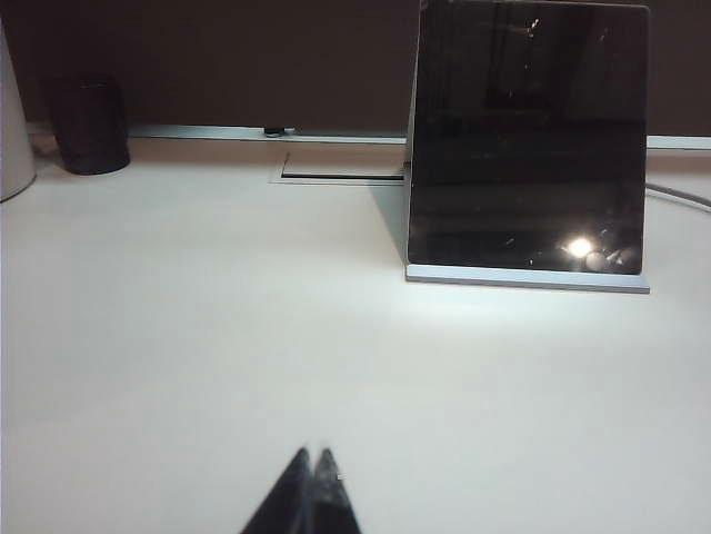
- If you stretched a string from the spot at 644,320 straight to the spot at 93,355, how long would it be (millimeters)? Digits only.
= 395
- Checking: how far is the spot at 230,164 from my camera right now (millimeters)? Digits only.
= 648
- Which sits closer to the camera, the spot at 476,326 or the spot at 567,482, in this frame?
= spot at 567,482
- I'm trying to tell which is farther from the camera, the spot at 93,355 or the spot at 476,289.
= spot at 476,289
